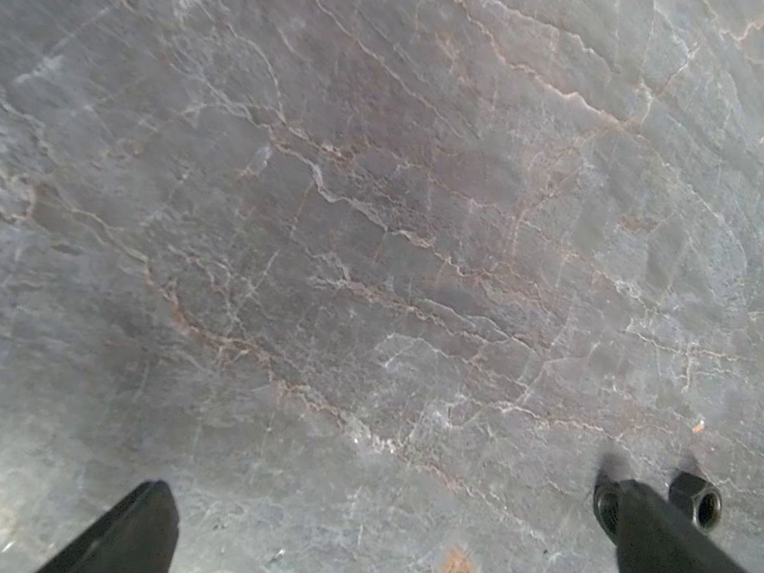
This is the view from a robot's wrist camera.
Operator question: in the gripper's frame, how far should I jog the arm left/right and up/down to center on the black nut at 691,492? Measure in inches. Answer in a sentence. The gripper should go 5.4 in to the right and 3.6 in down.
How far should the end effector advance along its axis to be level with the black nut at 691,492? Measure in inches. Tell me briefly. Around 2.8 in to go.
